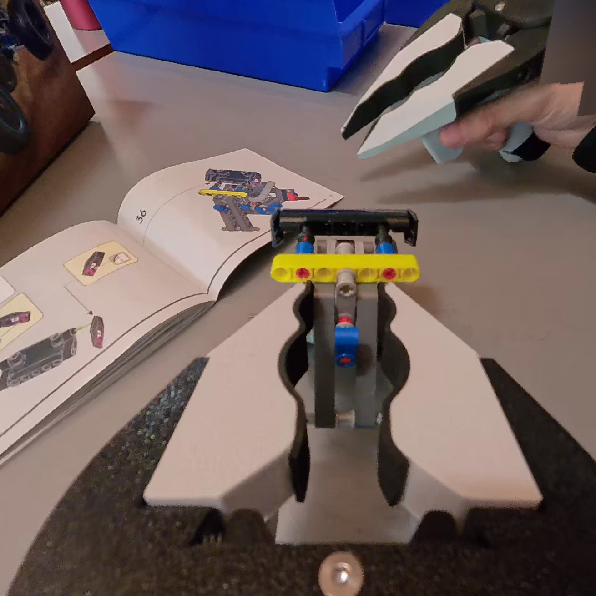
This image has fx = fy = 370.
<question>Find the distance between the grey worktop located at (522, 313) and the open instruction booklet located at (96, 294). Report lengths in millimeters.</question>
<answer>248 mm.</answer>
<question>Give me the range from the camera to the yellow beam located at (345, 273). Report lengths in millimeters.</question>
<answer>132 mm.</answer>
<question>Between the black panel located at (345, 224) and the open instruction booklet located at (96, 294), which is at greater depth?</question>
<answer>The open instruction booklet.</answer>
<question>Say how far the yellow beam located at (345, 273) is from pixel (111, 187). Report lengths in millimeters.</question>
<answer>249 mm.</answer>
